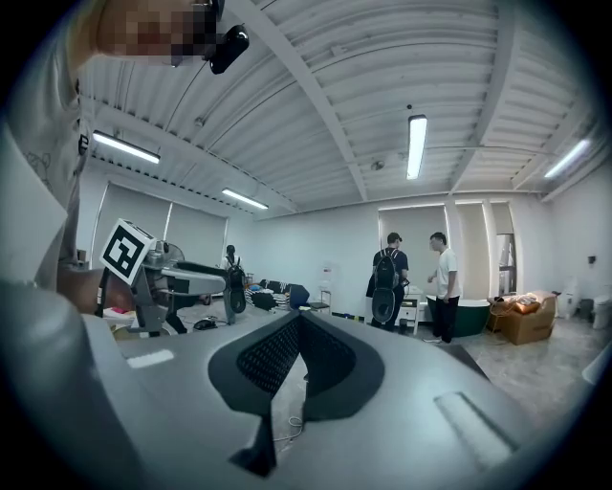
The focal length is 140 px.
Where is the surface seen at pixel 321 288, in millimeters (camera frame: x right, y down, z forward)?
(359, 1011, 3083)

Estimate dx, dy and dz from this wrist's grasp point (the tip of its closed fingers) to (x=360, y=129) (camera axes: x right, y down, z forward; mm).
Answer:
(687, -1435, 1341)

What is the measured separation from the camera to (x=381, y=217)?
10.046 feet

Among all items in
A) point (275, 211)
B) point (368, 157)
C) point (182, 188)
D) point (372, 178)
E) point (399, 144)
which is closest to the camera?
point (399, 144)

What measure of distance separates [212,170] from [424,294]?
479.0 cm

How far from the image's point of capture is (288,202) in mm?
3585

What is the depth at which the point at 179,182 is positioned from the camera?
2591mm

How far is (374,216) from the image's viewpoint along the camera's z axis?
3079mm

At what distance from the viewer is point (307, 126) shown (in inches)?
58.35

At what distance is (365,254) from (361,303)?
108.6 centimetres

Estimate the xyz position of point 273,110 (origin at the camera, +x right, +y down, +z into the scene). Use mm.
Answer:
(-356, -1453, 1248)

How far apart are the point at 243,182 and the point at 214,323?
253.5 centimetres

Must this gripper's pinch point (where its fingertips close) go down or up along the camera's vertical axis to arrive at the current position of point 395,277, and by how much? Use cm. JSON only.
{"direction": "down", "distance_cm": 39.2}

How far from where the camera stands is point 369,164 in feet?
6.810

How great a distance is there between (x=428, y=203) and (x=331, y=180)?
219.0cm

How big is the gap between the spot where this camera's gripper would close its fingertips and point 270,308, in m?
3.555

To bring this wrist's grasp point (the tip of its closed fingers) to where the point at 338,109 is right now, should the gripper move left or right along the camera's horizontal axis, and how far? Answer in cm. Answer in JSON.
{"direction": "right", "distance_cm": 36.9}

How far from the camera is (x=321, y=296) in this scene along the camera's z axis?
9.624 ft

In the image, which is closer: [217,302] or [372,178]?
[372,178]

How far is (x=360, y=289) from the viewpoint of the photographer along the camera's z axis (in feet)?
9.680

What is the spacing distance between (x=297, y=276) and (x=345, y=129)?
3299mm

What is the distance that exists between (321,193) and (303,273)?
2.024 meters

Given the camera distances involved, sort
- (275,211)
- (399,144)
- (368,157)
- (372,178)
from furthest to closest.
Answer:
(275,211) > (372,178) > (368,157) > (399,144)

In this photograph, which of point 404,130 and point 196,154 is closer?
point 404,130

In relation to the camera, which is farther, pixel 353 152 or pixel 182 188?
pixel 182 188

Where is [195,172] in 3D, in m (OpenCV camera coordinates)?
(-2.187, -1.390, 2.315)

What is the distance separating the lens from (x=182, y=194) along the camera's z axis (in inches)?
115.96
